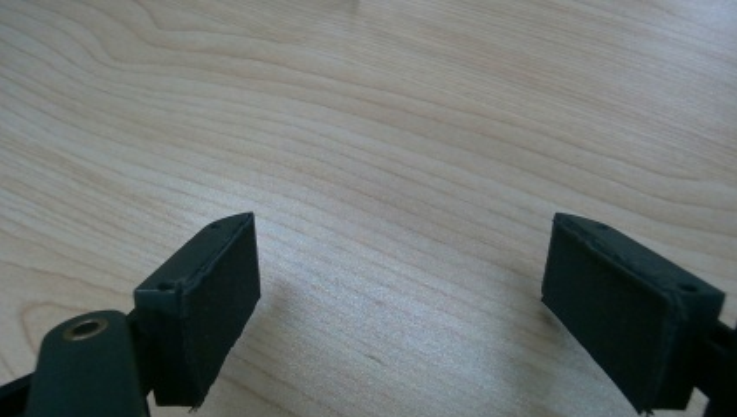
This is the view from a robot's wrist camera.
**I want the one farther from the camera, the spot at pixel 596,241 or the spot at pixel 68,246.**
Looks like the spot at pixel 68,246.

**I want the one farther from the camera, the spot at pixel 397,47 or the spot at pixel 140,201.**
Looks like the spot at pixel 397,47.

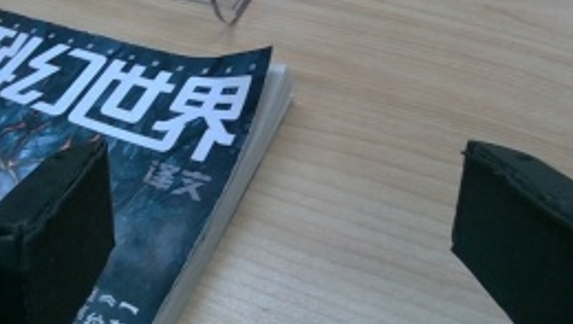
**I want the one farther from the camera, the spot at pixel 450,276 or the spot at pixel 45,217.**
Looks like the spot at pixel 450,276.

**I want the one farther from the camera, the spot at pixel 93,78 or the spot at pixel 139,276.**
Looks like the spot at pixel 93,78.

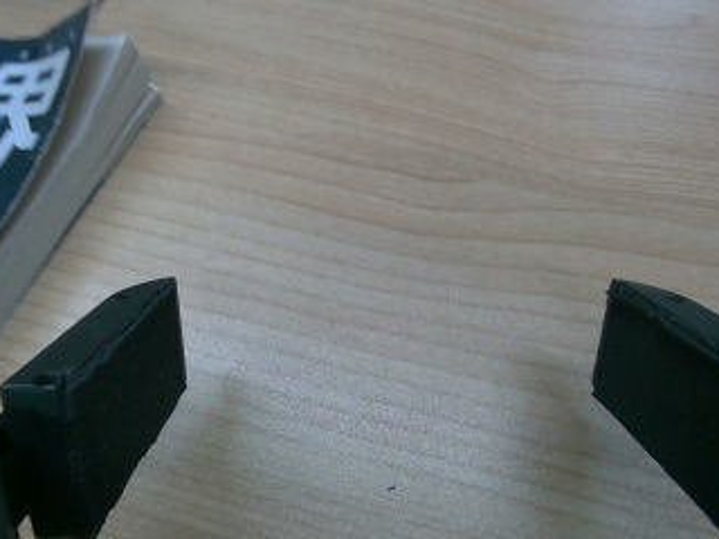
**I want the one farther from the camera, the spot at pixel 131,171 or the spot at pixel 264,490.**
Looks like the spot at pixel 131,171.

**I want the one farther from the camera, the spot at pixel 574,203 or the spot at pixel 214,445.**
Looks like the spot at pixel 574,203.

